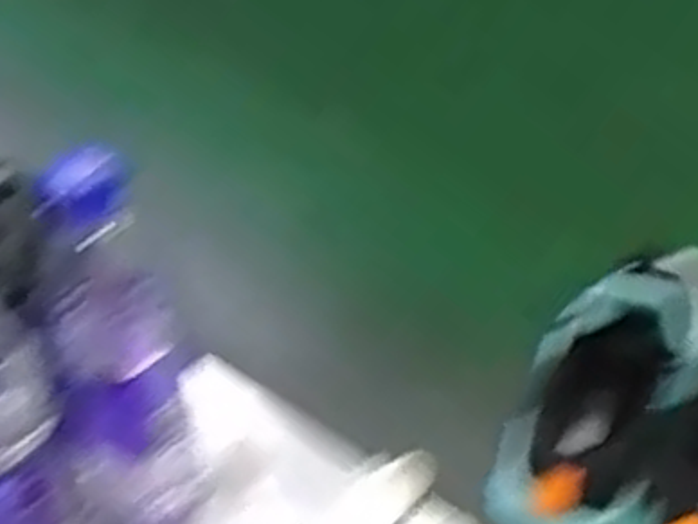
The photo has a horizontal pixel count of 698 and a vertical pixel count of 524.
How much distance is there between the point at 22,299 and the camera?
59.7 cm

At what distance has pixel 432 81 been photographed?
853 millimetres

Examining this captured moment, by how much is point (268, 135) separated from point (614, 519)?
0.328 metres

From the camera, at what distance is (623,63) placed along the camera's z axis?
2.989 ft

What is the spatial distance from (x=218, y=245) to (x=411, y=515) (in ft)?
0.820

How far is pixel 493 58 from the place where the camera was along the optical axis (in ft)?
2.863

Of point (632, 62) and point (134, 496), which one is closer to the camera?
point (134, 496)

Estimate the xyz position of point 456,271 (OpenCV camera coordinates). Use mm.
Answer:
(79, 7, 920)

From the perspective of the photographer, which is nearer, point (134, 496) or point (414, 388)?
point (134, 496)

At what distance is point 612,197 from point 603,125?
0.185ft

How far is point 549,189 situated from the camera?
0.921 meters

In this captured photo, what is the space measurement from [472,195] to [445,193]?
0.023 m

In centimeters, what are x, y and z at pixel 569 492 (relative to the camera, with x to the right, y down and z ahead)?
(10.7, 11.1, 60.7)

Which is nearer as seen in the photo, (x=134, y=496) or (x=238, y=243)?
(x=134, y=496)

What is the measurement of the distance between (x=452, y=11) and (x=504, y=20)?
0.153 ft

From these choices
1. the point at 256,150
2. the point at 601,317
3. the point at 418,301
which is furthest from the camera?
the point at 418,301

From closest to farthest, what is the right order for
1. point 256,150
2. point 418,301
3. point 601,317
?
point 601,317
point 256,150
point 418,301

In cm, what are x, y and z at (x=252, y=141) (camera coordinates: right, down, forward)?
(-6.2, -7.8, 80.7)

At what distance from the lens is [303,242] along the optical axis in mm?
854

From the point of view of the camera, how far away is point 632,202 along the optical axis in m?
0.936

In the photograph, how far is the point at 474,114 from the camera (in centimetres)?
87.8

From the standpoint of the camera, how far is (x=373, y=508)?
2.105 feet

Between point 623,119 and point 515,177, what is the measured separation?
9.3cm
